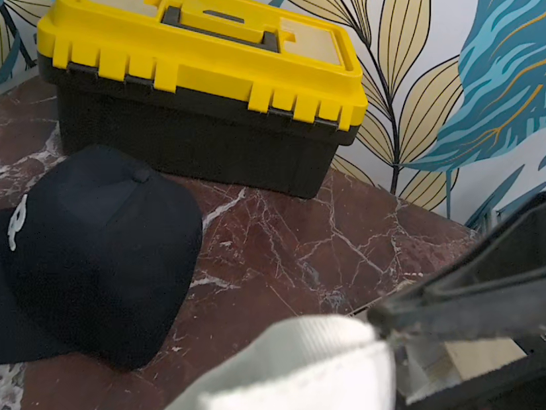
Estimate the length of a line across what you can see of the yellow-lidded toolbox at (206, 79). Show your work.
Actual span ≈ 34.9 cm
Edges: (38, 48), (365, 110)
Span in pixels = sqrt((365 - 38)^2 + (110 - 48)^2) = 333 px
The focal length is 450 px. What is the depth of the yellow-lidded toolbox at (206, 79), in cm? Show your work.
Depth = focal length * actual span / span in pixels = 450 * 34.9 / 333 = 47.2 cm
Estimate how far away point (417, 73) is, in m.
0.641
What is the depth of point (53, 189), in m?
0.369
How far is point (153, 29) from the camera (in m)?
0.454
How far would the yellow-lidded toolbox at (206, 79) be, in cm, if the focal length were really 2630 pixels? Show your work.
Depth = focal length * actual span / span in pixels = 2630 * 34.9 / 333 = 275.6 cm
